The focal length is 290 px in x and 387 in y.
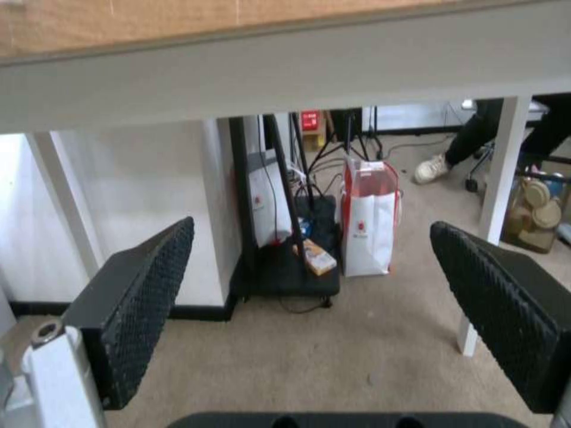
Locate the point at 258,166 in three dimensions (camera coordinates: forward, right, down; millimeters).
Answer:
(1113, -107, -140)

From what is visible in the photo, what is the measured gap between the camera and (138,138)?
87.4cm

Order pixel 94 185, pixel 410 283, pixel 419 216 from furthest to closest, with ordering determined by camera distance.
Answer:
pixel 419 216 > pixel 410 283 > pixel 94 185

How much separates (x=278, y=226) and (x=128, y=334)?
1.100 metres

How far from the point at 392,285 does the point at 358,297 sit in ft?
0.504

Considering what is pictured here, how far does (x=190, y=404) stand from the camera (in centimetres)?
82.2

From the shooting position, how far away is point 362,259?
1159mm

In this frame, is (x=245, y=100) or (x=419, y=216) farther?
(x=419, y=216)

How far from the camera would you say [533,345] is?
74 mm

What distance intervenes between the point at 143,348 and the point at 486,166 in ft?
7.221

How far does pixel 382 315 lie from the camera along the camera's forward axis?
3.352 feet

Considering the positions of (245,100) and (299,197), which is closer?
(245,100)

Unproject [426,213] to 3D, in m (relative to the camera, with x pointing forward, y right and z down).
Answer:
(1.558, 0.765, -0.008)

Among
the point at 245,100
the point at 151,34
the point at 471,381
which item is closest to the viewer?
the point at 151,34

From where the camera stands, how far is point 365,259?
115.8 cm

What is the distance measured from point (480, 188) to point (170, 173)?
173.6 cm

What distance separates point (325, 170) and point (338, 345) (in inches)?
52.81

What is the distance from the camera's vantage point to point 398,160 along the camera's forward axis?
221.7 cm

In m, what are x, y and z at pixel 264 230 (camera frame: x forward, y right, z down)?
(1.164, -0.088, 0.046)

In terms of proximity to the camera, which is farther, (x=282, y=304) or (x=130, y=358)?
(x=282, y=304)

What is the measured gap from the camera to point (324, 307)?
1.078 meters

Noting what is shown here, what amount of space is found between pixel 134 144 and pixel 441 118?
2.661 metres

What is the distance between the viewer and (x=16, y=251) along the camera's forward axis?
3.588 ft
